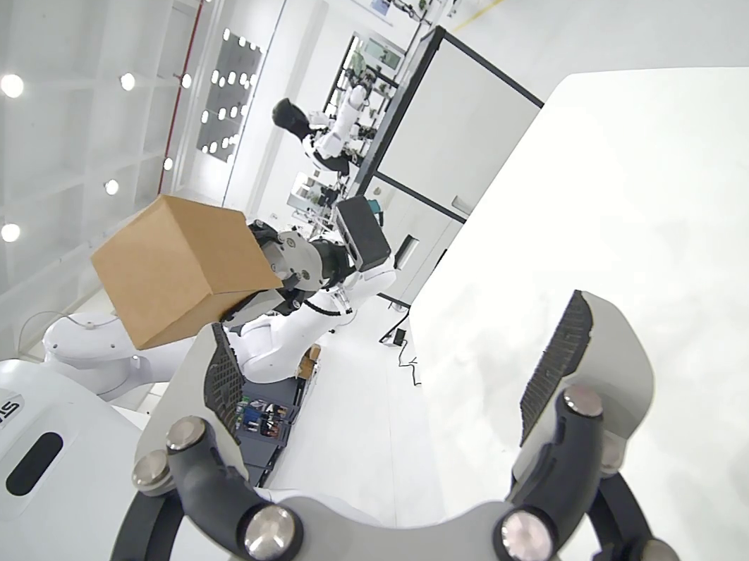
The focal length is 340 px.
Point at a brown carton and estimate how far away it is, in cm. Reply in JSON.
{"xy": [183, 261], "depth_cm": 24.1}
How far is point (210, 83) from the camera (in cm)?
528.9
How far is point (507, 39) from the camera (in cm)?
298.4
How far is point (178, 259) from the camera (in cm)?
24.1
